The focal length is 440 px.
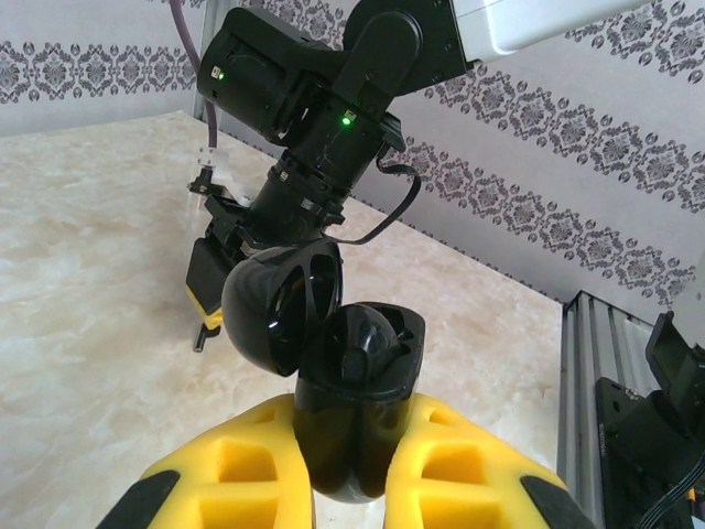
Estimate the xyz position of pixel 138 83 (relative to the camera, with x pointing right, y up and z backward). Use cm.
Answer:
(-32.6, 29.2, -67.8)

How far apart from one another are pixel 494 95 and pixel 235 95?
1.512 ft

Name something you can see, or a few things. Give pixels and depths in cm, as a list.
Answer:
- black case [358, 381]: 7.0 cm

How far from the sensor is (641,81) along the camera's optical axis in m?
0.538

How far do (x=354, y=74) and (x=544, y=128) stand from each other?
1.509ft

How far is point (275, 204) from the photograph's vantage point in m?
0.303

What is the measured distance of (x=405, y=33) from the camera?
0.229 m

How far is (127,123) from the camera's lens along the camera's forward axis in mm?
660

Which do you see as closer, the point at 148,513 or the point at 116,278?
the point at 148,513

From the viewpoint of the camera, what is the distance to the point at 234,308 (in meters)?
0.074

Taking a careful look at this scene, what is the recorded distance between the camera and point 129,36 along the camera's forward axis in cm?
62.6

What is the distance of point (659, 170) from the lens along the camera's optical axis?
566 mm

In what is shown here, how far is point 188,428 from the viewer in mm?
298

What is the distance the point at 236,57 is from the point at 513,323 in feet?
1.421

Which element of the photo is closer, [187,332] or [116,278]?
[187,332]

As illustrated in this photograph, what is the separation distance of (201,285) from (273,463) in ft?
0.893

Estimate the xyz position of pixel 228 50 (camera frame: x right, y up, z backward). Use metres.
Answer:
(-0.074, 0.138, -0.273)

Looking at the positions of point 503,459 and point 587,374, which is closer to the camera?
point 503,459
